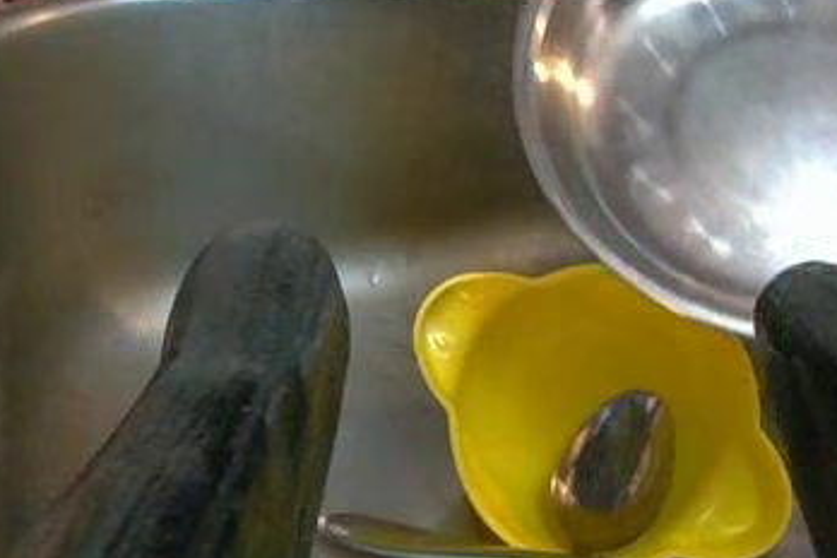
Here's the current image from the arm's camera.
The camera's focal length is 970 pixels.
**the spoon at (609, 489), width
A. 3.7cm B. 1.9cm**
A

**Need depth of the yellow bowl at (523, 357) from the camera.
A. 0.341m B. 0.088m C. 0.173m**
A

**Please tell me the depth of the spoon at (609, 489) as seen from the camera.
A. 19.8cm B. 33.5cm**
B

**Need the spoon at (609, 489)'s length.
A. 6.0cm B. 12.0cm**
A

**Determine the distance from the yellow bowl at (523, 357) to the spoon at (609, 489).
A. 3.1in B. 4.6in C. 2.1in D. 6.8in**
C

